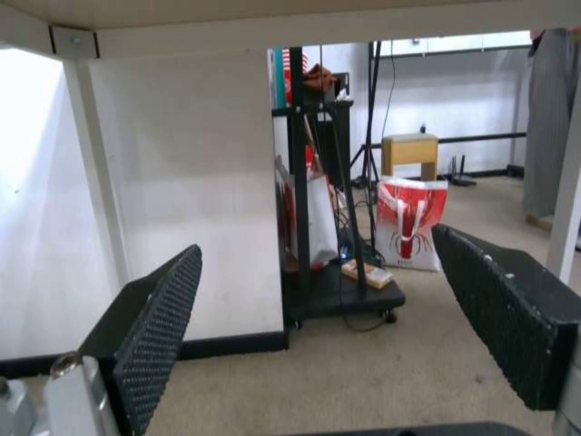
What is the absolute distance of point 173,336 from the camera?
0.100m

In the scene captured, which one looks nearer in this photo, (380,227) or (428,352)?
(428,352)

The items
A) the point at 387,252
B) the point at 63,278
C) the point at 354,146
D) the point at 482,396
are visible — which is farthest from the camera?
the point at 354,146

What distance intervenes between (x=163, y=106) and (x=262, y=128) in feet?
0.865

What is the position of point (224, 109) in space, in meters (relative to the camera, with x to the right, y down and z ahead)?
(-0.180, -0.225, 0.781)

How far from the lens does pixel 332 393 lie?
2.533 ft

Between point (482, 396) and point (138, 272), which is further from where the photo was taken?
point (138, 272)

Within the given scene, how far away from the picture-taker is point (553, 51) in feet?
5.019

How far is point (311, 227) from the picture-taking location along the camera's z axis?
1090 millimetres

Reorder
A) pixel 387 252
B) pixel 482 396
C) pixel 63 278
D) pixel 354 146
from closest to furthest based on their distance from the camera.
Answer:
pixel 482 396
pixel 63 278
pixel 387 252
pixel 354 146

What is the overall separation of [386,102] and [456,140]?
73.0 centimetres

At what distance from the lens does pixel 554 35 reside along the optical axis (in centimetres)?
151.1

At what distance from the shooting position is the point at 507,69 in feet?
9.297

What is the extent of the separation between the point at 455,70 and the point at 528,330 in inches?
131.06

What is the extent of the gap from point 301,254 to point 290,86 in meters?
0.415

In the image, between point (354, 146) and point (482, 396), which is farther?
point (354, 146)

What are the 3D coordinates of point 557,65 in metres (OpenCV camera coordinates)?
(1.375, -0.619, 1.526)

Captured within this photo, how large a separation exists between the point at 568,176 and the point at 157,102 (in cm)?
110.8

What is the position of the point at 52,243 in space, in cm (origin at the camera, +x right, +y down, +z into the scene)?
(-68.5, 4.2, 82.8)

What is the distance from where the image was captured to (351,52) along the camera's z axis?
262.6 cm

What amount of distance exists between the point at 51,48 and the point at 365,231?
1540 mm

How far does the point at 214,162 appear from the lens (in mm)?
807

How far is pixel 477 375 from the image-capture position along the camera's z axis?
2.605ft
